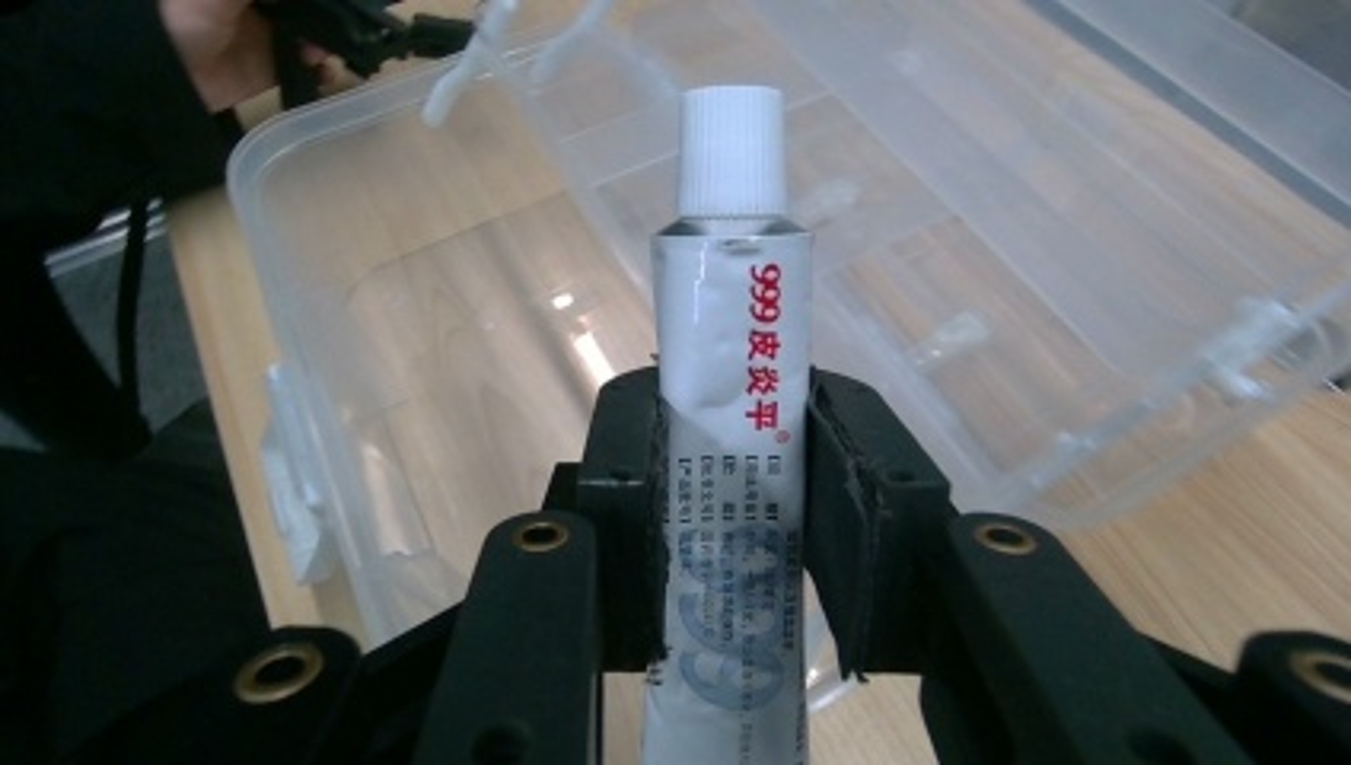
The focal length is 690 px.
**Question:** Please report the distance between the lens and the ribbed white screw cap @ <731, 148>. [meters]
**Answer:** 0.09 meters

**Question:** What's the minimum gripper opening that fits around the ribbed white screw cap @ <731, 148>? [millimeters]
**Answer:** 14 millimeters

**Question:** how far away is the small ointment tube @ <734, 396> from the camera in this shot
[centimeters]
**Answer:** 9 centimeters

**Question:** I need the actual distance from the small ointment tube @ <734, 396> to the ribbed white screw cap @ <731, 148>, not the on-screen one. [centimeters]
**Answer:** 3 centimeters

